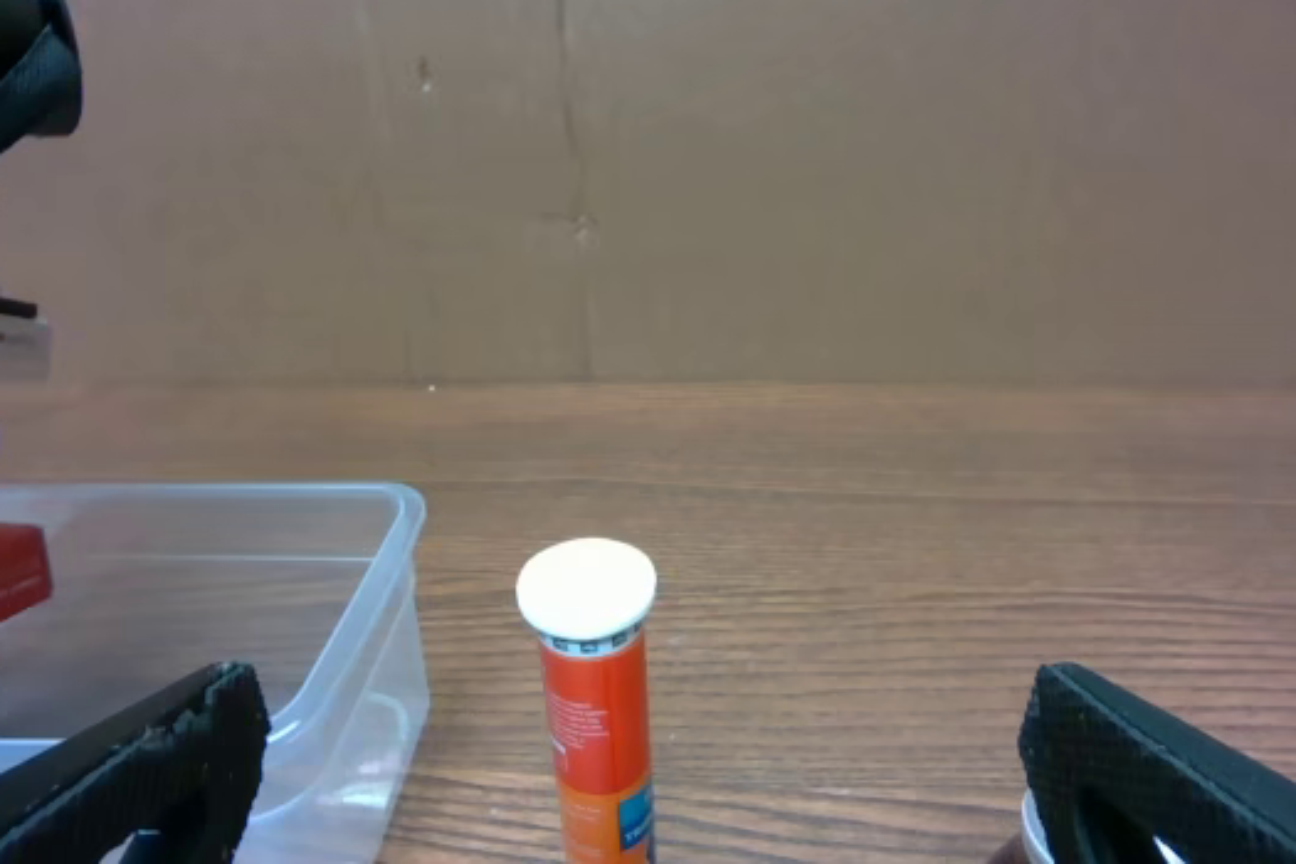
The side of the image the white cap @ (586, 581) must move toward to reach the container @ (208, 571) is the left.
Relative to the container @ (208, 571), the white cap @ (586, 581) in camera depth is closer.
